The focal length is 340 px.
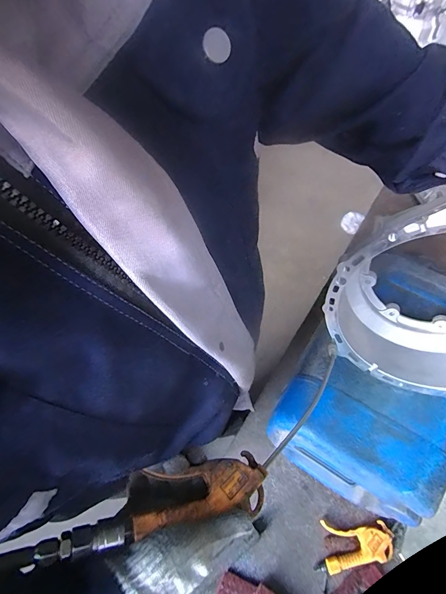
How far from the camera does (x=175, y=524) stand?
28.5 cm

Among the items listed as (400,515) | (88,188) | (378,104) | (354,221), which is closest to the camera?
(88,188)

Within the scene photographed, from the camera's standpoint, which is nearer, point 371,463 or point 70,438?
point 70,438

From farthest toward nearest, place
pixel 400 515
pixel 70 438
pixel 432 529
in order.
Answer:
1. pixel 432 529
2. pixel 400 515
3. pixel 70 438

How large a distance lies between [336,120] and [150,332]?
296 millimetres

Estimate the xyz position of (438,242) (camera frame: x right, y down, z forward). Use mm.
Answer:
(703, -176, 1114)

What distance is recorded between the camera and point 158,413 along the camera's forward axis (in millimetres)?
206

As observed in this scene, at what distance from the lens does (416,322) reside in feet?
2.065

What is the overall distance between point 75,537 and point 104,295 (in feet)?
0.736

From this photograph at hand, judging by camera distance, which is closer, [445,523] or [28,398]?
[28,398]

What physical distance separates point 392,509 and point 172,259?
65.8 centimetres

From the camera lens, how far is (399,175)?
362 millimetres

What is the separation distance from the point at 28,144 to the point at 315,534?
808mm

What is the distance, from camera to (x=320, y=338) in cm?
65.0

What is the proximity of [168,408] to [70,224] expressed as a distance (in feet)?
0.419

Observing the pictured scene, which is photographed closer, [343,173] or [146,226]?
[146,226]

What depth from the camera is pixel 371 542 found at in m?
0.655

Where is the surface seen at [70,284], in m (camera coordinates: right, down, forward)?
(-0.063, -0.005, 0.141)

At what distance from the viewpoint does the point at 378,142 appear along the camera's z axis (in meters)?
0.343

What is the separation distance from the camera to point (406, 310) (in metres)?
0.662

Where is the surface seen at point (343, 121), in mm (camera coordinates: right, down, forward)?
(118, -173, 338)

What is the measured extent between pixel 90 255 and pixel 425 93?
1.086 feet

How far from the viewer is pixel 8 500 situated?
14.8 cm
